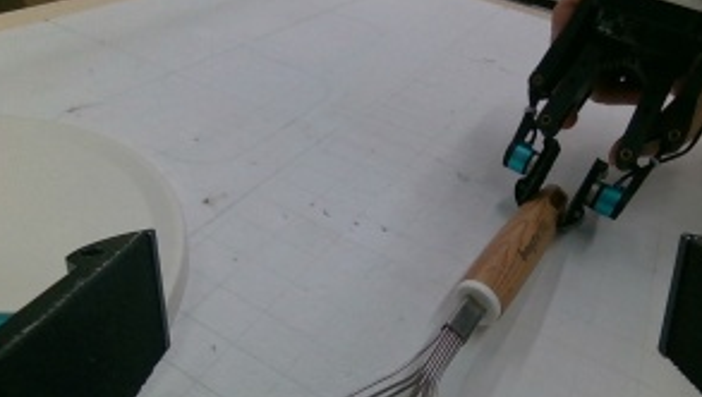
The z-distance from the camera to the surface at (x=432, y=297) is 0.23 metres.
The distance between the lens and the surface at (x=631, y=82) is 0.28 metres.
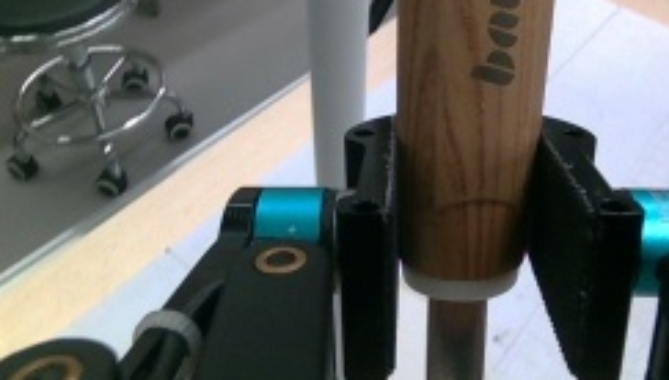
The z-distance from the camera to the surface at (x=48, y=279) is 0.51 metres.
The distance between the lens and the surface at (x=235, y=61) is 1.67 metres.
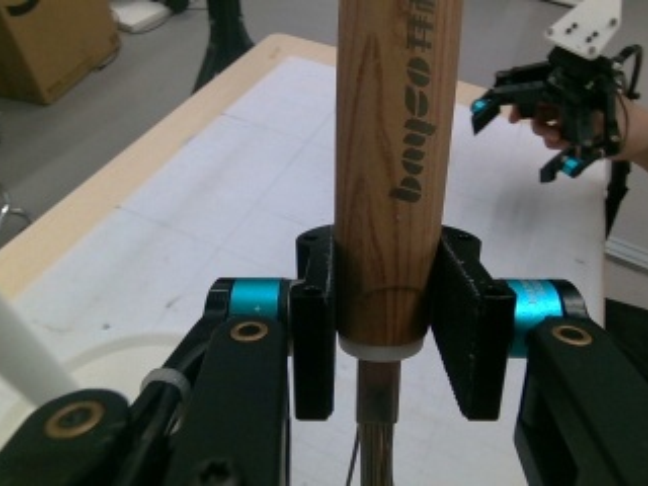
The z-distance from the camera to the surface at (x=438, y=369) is 0.38 metres.
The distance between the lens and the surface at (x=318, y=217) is 0.49 metres.
